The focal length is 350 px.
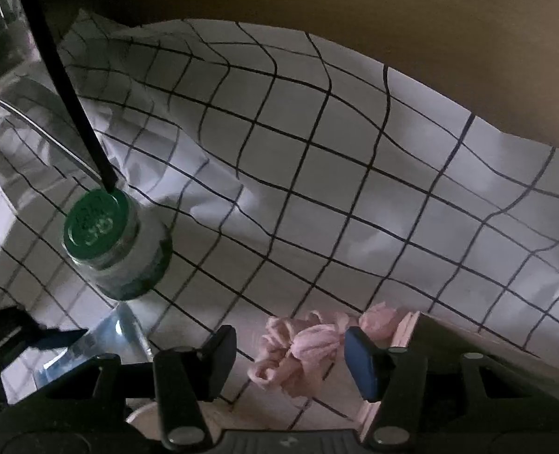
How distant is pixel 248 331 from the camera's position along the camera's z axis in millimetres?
267

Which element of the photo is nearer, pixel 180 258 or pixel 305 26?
pixel 305 26

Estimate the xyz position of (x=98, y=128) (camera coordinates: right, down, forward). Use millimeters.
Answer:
(-214, -119, 362)

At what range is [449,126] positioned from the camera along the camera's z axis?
0.534 feet

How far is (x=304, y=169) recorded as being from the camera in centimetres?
25.2

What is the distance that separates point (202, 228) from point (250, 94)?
12.5cm

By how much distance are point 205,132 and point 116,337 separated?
0.607ft

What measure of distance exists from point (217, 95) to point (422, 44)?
0.164m

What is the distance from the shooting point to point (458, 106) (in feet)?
0.477

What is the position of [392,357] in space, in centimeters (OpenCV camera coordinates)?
(3.0, 3.4, 8.5)

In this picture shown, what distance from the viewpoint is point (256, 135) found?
0.256 m

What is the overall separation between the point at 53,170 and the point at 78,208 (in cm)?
16.9

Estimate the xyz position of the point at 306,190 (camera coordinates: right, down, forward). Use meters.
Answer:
(0.020, -0.027, 0.256)

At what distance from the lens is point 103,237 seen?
0.231 m

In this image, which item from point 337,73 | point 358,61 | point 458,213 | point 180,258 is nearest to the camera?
point 358,61

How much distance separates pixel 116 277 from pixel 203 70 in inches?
7.27

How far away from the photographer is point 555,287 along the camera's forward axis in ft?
0.689

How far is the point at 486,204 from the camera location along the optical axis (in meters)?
0.200

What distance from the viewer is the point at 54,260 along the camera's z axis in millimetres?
321

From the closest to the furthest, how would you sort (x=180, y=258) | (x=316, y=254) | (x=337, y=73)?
(x=337, y=73) < (x=316, y=254) < (x=180, y=258)

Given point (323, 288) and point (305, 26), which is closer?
point (305, 26)

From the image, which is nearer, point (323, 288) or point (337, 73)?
point (337, 73)

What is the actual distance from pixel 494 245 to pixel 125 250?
0.274 meters
